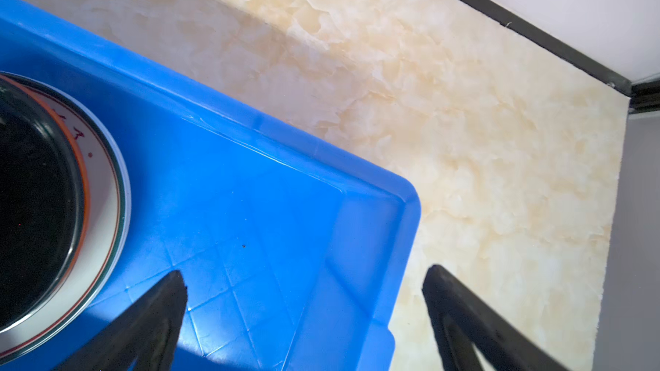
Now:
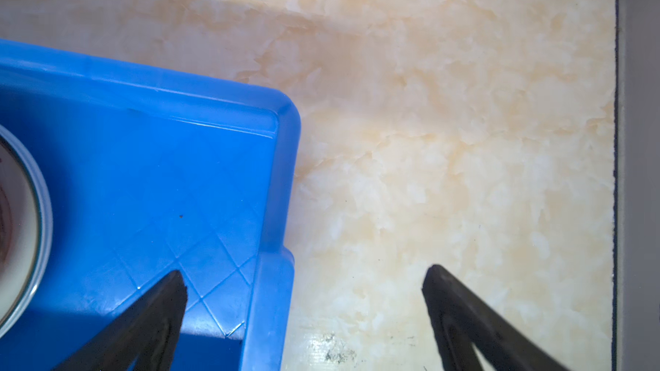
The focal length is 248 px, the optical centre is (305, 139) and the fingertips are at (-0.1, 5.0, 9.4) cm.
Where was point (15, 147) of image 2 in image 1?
[113, 148]
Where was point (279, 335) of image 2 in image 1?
out of view
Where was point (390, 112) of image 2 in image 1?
[441, 190]
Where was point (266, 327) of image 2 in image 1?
out of view
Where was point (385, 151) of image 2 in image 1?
[430, 224]
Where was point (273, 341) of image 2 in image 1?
out of view
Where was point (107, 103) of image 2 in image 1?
[197, 120]
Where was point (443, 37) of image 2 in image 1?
[493, 135]
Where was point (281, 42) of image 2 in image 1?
[362, 103]
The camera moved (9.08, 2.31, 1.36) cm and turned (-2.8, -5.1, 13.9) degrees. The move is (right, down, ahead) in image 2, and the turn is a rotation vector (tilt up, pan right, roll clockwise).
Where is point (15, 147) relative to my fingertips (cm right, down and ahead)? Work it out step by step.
In image 1: (113, 148)
Lens distortion: small
With the camera's turn undone = (113, 148) rotated by (2.8, 5.1, -13.9) degrees = (152, 176)
Shift in x = 152 - 15 = 137 px
Pixels from centre = 152 - 305 = -153 px
Depth = (focal length * move right - pixels from centre * move ahead) / shift = (248 * 9.08 - (-153) * 1.36) / 137 = (2251.84 - (-208.08)) / 137 = 2459.92 / 137 = 18.0 cm
Right of the camera = (x - centre x) * depth / focal length = (15 - 305) * 18.0 / 248 = -21.0 cm
Down from the camera = (y - centre y) * depth / focal length = (147 - 139) * 18.0 / 248 = 0.6 cm
From the fingertips = (right, down, depth) - fingertips = (-21.0, 0.6, 18.0) - (-0.1, 5.0, 9.4) = (-20.9, -4.4, 8.6) cm
Is that point where the fingertips would close? no
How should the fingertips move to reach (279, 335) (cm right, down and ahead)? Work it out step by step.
In image 1: out of view, so can't triangulate
Estimated depth: about 11.9 cm
Right of the camera: about -1.3 cm
Down from the camera: about 8.8 cm
From the fingertips = (right, down, depth) - fingertips = (-1.3, 8.8, 11.9) - (-0.1, 5.0, 9.4) = (-1.2, 3.8, 2.5) cm
Is that point where the fingertips would close? no
